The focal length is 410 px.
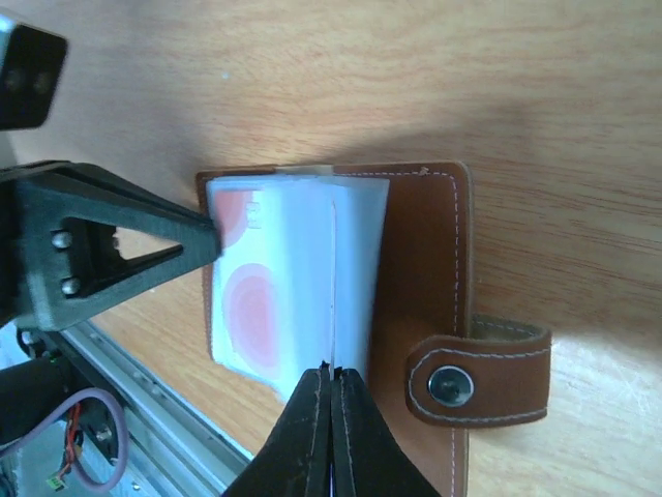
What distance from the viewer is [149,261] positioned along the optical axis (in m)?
0.190

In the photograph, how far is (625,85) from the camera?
0.324ft

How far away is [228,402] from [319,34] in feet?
0.650

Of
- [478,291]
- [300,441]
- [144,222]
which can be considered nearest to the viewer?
[300,441]

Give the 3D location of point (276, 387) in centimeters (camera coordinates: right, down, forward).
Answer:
(-2.3, 6.4, 18.2)

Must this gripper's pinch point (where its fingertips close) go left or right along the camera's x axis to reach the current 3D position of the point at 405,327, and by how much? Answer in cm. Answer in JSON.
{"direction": "right", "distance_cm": 2.7}

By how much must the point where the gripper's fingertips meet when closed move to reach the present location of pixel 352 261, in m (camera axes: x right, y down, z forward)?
(0.007, -0.029, 0.032)

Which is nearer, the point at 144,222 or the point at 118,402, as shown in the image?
the point at 144,222

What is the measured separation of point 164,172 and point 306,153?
11.1 centimetres

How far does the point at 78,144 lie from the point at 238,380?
22.3cm

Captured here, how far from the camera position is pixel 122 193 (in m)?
0.189

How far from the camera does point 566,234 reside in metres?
0.112

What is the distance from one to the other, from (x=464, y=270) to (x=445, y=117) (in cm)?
4.9

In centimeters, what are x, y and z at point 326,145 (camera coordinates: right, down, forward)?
(-0.1, -3.9, 16.0)

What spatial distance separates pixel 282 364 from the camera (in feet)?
0.570

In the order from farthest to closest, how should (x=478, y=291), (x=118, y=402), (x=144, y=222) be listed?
(x=118, y=402) → (x=144, y=222) → (x=478, y=291)

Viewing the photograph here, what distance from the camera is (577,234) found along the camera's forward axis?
0.110m

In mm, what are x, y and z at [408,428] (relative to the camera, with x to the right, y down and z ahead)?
(30, 69, 152)

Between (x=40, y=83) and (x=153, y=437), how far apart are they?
25.7 centimetres

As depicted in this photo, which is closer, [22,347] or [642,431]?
[642,431]

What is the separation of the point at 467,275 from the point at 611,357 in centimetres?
4.4

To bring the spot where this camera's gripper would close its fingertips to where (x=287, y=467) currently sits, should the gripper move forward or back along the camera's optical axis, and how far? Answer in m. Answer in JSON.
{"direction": "back", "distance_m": 0.040}

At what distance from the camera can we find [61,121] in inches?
12.61

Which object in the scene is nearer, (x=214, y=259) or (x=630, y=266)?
(x=630, y=266)

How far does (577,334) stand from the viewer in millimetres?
115

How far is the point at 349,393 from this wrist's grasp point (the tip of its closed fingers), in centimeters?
1.8

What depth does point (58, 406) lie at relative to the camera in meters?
0.360
